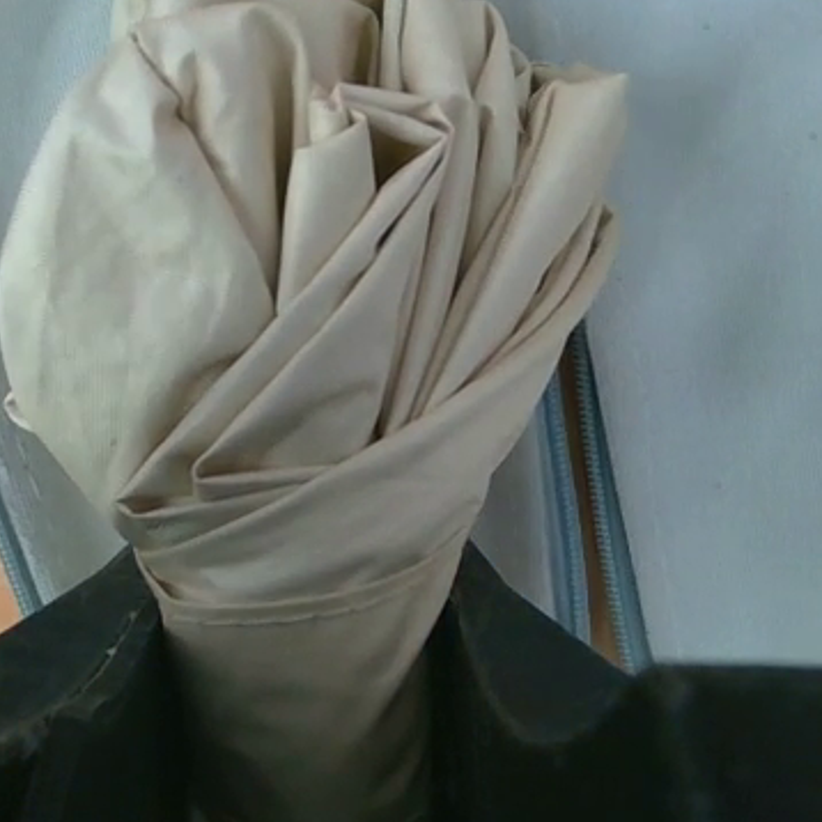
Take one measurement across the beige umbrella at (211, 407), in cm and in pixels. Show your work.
Actual span: about 5.0 cm
Edge pixels: (6, 350), (486, 485)
Span in the image = sqrt((486 - 6)^2 + (485 - 350)^2) = 499 px
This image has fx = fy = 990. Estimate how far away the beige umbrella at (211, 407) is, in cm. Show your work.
Depth = focal length * actual span / span in the image = 990 * 5.0 / 499 = 9.9 cm
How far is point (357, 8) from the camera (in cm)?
10.3
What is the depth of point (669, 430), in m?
0.156
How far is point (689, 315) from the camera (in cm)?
15.0
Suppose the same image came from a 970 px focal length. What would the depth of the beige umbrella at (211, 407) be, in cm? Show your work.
Depth = focal length * actual span / span in the image = 970 * 5.0 / 499 = 9.7 cm
